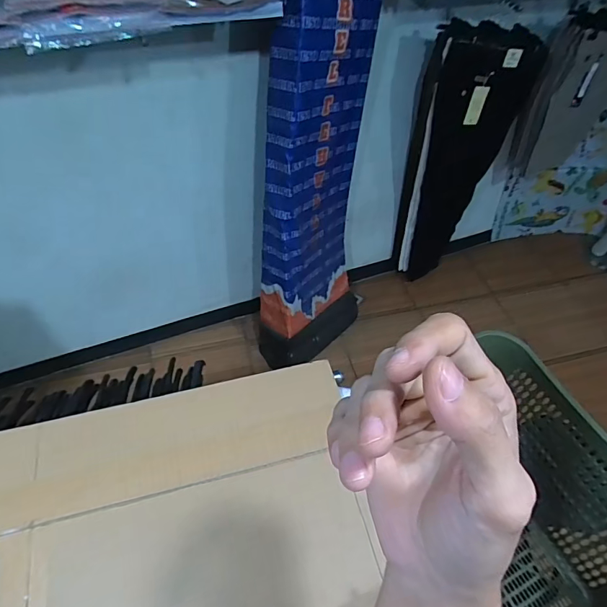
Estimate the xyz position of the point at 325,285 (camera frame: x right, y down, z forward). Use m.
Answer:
(0.089, -0.071, 1.730)

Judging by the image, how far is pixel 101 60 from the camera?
3.938 feet

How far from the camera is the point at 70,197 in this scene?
149.4 centimetres

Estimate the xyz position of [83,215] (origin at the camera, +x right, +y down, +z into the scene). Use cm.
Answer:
(-79.2, -31.8, 154.7)

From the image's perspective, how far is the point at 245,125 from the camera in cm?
145.2

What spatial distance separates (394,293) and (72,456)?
1.72 metres

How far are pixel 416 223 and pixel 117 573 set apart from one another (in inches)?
65.44

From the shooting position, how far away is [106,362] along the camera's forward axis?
1773mm

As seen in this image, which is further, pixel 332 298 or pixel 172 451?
pixel 332 298

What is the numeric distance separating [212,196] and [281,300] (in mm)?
464

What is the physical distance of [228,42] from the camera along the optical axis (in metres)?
1.28

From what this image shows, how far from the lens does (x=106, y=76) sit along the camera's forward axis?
1.24m

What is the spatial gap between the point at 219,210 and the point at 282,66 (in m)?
0.60

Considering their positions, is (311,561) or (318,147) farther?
(318,147)

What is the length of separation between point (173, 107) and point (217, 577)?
132.4 centimetres

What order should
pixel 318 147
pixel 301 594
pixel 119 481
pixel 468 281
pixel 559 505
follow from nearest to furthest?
1. pixel 301 594
2. pixel 119 481
3. pixel 559 505
4. pixel 318 147
5. pixel 468 281

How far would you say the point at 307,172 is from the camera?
1.36 metres

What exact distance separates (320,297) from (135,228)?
75.6cm

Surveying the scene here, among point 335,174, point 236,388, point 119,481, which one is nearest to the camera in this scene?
point 119,481

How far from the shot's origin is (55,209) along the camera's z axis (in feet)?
4.91

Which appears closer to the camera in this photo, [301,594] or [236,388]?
[301,594]

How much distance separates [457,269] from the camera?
201.4 cm

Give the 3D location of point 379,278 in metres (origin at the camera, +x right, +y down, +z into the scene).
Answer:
(0.367, -0.120, 2.067)
